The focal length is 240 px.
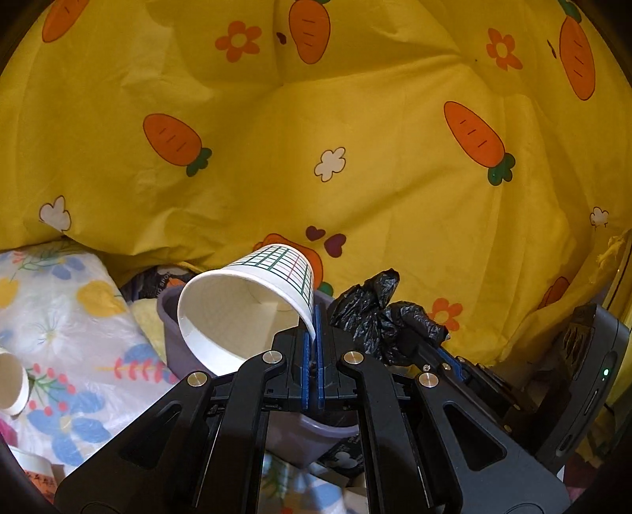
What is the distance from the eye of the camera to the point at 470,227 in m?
0.35

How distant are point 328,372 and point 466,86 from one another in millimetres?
477

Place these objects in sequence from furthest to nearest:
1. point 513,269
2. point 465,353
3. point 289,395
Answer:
point 465,353
point 513,269
point 289,395

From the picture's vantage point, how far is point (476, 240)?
13.62 inches

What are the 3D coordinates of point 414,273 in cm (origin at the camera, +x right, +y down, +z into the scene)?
(18.5, 3.9, 40.9)

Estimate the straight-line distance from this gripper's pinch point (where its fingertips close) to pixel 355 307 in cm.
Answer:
6.9

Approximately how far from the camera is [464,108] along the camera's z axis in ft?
0.98

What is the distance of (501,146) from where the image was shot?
287 millimetres

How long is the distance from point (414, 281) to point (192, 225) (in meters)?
0.47

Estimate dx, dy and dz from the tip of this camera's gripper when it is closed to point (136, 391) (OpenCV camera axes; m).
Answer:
(-0.177, 0.105, 0.031)

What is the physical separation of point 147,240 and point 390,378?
48.2 cm

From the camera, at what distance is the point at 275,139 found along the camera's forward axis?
1.485 feet

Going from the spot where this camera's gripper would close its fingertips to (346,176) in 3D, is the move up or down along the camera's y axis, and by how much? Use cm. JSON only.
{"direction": "up", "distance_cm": 16.7}

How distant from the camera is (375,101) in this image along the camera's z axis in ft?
1.19

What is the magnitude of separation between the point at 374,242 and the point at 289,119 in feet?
0.98

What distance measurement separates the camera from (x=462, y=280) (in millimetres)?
369

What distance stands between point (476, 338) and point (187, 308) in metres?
0.47

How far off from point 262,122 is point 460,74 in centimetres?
41.1

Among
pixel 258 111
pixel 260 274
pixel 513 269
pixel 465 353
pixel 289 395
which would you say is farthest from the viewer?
pixel 258 111

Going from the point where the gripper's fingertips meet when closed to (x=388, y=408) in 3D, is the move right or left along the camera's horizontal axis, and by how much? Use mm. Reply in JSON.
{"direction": "right", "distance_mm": 21}

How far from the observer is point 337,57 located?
331 millimetres

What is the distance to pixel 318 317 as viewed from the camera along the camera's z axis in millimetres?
110

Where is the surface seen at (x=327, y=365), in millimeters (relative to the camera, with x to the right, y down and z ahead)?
(5, 40, 79)

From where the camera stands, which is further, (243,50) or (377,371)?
(243,50)

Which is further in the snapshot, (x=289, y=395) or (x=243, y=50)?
(x=243, y=50)

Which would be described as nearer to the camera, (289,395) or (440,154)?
(289,395)

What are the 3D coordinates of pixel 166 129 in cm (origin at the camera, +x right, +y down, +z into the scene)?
(-25.8, -21.7, 32.8)
